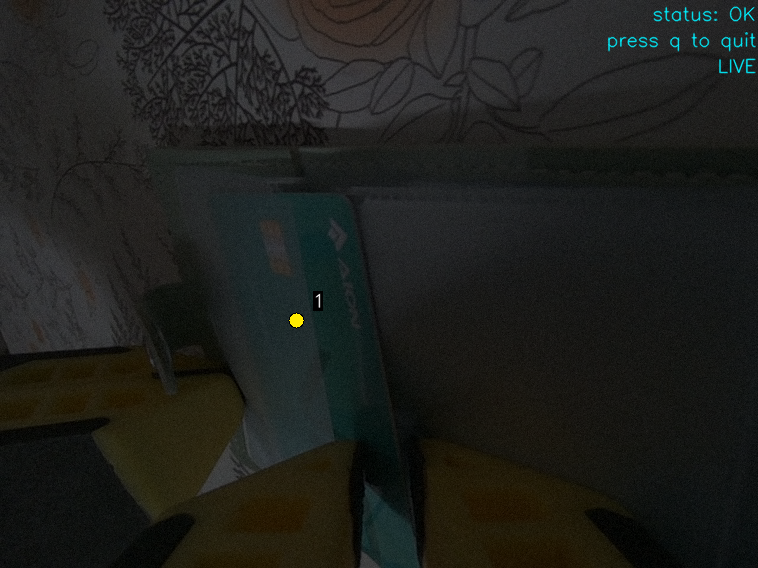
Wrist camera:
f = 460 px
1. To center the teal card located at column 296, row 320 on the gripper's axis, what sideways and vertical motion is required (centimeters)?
left: 2.0 / up: 2.1
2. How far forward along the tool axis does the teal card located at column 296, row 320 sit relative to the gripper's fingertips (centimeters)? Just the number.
2.0
